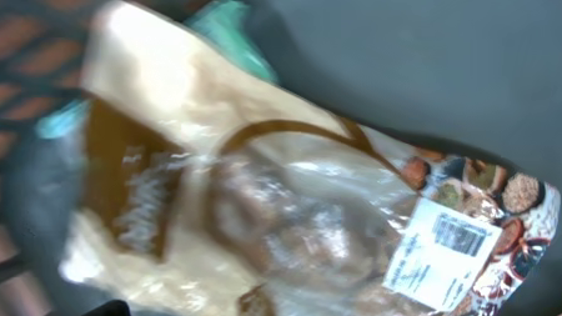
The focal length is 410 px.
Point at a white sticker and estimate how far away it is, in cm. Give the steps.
Pixel: (447, 244)
Edges: (402, 239), (477, 273)
Span in pixels = sqrt((477 - 402)^2 + (273 - 239)^2) = 82 px
Actual span ≈ 3.9 cm
Depth = focal length * actual span / span in pixels = 410 * 3.9 / 82 = 19.5 cm
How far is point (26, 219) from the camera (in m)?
0.22
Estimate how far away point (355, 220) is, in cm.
18.8
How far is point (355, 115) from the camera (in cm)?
22.4
